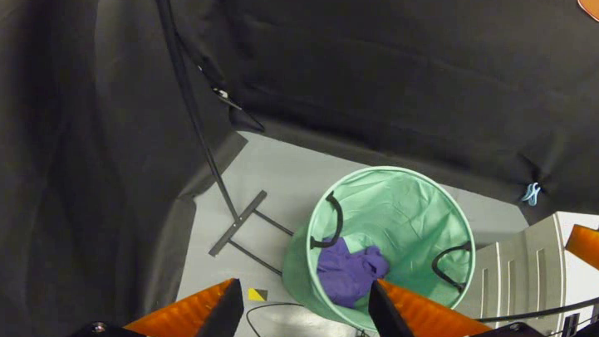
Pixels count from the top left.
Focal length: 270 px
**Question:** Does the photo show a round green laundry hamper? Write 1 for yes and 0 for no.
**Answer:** 1

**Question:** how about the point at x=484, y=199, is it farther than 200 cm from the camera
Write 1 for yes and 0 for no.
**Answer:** 0

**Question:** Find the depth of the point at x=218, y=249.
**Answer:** 97.6 cm

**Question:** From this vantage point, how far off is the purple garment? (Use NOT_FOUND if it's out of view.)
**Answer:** 86.8 cm

